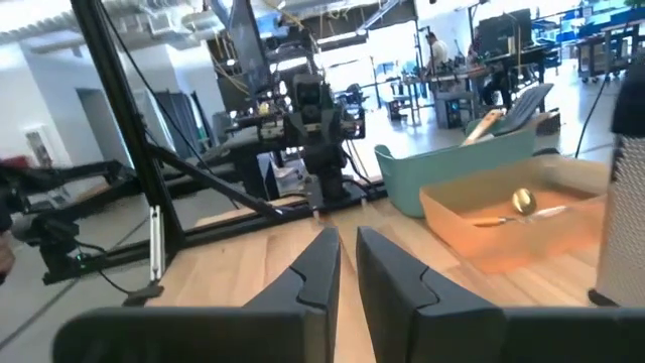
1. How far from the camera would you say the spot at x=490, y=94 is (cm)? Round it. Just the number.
477
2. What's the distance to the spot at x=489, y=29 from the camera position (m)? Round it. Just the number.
4.22
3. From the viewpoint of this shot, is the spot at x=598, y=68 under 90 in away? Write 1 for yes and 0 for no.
0
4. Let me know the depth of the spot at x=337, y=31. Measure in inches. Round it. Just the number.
215
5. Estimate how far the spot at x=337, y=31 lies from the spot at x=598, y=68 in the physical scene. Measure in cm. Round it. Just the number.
406
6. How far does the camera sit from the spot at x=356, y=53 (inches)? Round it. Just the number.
212
